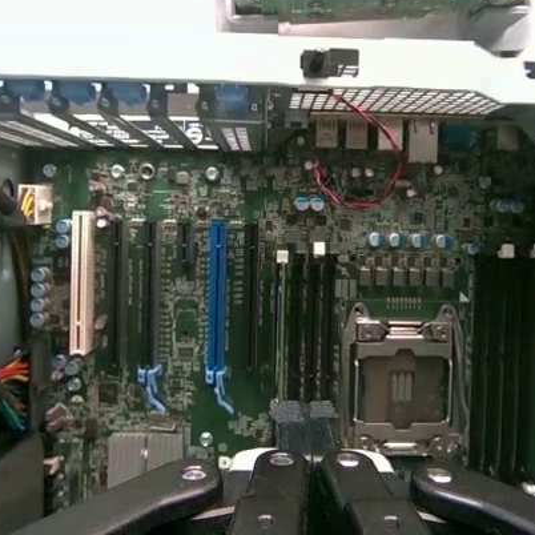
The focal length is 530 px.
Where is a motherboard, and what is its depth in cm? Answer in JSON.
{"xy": [208, 289], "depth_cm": 32.7}
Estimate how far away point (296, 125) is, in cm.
30.4
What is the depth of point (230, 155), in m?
0.33
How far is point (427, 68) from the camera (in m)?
0.18
